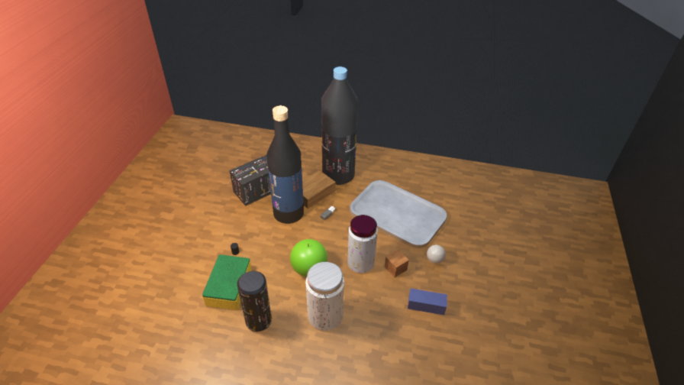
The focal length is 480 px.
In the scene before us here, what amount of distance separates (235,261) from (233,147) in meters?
0.450

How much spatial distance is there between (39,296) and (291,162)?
594 mm

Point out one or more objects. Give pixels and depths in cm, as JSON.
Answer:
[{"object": "can", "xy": [254, 300], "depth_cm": 87.5}, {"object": "bottle", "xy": [339, 129], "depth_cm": 114.6}, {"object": "sponge", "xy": [225, 282], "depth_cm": 98.8}, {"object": "block", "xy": [396, 263], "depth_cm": 103.7}]

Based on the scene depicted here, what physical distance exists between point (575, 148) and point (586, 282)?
1765mm

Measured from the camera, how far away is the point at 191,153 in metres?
1.351

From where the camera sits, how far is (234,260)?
1031 millimetres

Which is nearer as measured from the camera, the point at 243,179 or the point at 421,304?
the point at 421,304

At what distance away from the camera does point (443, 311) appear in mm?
977

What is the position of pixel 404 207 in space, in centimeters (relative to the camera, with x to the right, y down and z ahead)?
(15.6, 3.7, 120.7)

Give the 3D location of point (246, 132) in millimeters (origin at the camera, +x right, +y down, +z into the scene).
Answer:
(-283, -178, 1429)

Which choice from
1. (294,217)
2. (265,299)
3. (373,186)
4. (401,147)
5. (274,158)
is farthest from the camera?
(401,147)

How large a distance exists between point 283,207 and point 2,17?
645mm

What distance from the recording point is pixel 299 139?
1.409 m

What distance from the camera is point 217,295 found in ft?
3.166

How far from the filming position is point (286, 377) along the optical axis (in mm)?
884

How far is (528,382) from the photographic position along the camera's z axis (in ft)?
2.908

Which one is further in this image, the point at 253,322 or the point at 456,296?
the point at 456,296

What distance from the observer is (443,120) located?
109.18 inches
